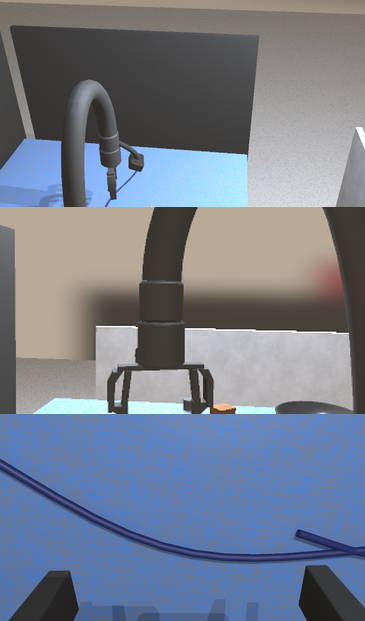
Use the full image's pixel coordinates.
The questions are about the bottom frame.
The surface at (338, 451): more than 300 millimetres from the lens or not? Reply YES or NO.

NO

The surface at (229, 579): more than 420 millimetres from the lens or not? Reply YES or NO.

NO

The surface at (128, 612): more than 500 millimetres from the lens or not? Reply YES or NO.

NO

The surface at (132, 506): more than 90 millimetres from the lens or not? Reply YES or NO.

YES

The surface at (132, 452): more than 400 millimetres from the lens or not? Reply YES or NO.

NO

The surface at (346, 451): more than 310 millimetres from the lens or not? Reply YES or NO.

NO

